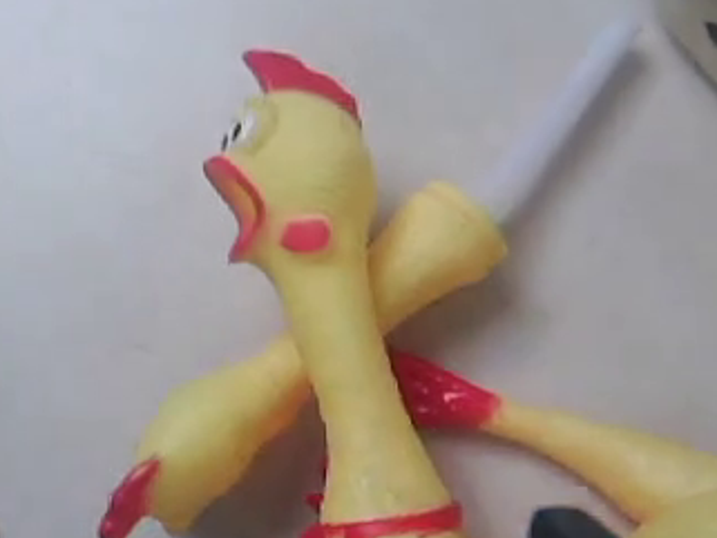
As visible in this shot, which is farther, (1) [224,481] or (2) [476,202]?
(2) [476,202]

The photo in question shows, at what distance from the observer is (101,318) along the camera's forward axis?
408 millimetres

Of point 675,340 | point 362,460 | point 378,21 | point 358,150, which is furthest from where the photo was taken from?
point 378,21

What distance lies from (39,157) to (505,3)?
19.0 centimetres

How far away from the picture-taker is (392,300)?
1.221ft

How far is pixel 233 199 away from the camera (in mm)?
350

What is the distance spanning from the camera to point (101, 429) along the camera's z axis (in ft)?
1.30

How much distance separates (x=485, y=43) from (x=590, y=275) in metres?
0.10

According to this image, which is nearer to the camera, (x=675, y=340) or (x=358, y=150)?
(x=358, y=150)

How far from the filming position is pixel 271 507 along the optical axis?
1.275 feet

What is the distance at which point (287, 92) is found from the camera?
0.36m

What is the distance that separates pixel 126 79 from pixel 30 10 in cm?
5.2

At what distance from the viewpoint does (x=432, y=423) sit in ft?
1.28

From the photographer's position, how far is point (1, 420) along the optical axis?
400 mm

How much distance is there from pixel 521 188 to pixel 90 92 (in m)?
0.17

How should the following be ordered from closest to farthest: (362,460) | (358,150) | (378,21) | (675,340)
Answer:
(362,460) → (358,150) → (675,340) → (378,21)

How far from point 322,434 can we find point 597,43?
17.9 cm

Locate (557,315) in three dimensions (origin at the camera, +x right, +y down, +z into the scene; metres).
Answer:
(0.071, 0.017, 0.402)

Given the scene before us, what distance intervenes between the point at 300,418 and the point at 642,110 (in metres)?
0.17

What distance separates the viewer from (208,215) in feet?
1.36

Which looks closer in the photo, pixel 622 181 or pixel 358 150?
pixel 358 150

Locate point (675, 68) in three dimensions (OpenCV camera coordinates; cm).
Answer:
(11.6, -7.4, 42.2)

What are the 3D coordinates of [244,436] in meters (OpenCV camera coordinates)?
(-0.037, 0.055, 0.355)
